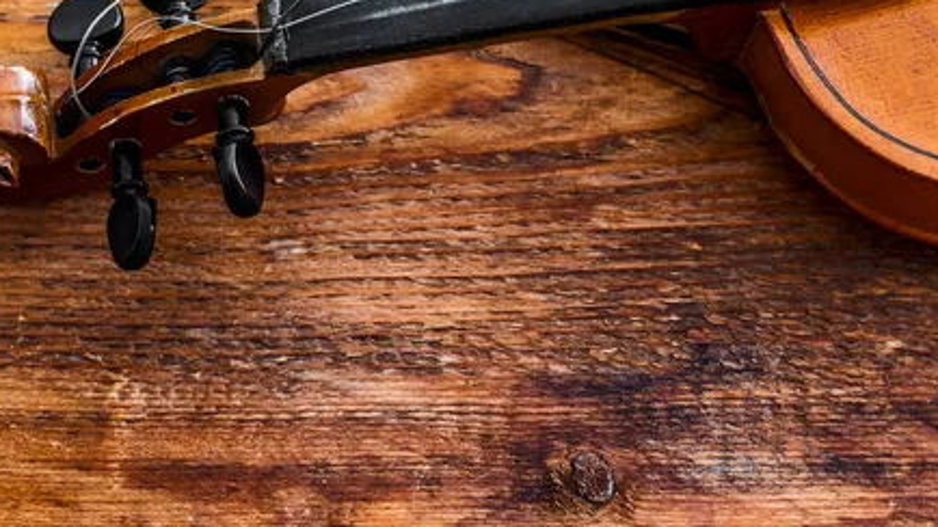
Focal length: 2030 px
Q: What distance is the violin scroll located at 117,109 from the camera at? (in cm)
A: Estimated at 55.3cm.
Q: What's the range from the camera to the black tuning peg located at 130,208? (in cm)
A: That's 54.4cm.
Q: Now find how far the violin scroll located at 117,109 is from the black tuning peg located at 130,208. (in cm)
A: My estimate is 2.8cm.
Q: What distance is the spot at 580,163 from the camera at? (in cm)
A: That's 60.1cm.
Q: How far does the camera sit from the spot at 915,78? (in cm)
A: The depth is 55.0cm.
